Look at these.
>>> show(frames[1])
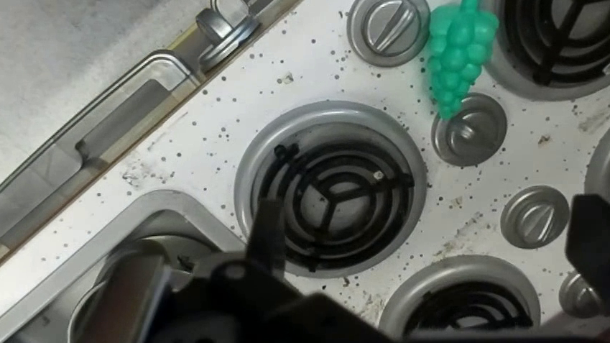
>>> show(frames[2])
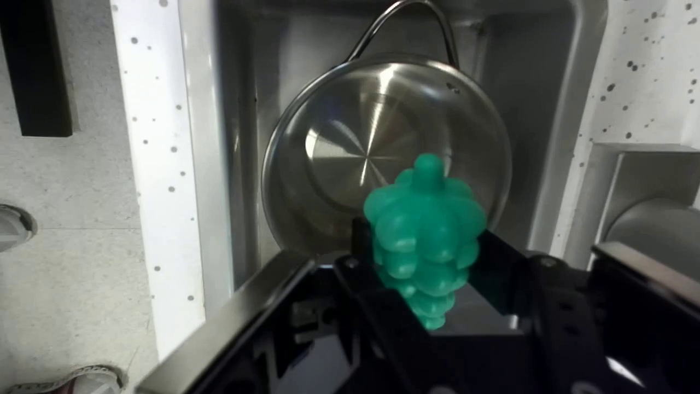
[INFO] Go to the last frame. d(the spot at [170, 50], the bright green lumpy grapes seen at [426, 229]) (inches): 5.1
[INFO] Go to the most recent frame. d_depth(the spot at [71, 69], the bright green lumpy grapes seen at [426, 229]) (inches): 20.4
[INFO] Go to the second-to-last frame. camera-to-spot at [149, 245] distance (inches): 16.1
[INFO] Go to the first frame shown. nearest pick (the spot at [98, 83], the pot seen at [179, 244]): pot seen at [179, 244]
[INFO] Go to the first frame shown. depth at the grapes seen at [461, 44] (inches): 12.1
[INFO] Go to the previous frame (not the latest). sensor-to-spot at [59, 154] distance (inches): 19.6
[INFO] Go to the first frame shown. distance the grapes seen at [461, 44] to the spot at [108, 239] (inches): 10.8
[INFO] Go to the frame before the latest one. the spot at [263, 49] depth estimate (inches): 13.1
